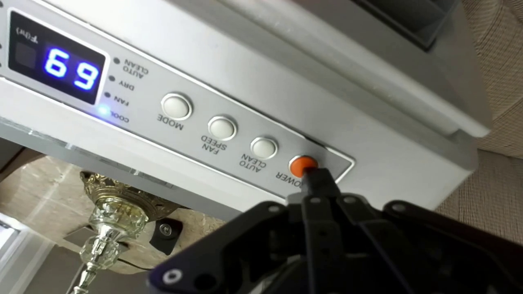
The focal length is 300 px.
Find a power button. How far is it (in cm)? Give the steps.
Location: (302, 164)
Edge pixels: (290, 172), (312, 158)
Span in the image = sqrt((312 - 290)**2 + (172 - 158)**2) = 26 px
Actual span ~ 1.5 cm
Depth = focal length * actual span / span in the image = 300 * 1.5 / 26 = 17.3 cm
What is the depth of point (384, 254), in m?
0.088
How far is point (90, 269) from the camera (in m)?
0.547
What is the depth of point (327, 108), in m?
0.152
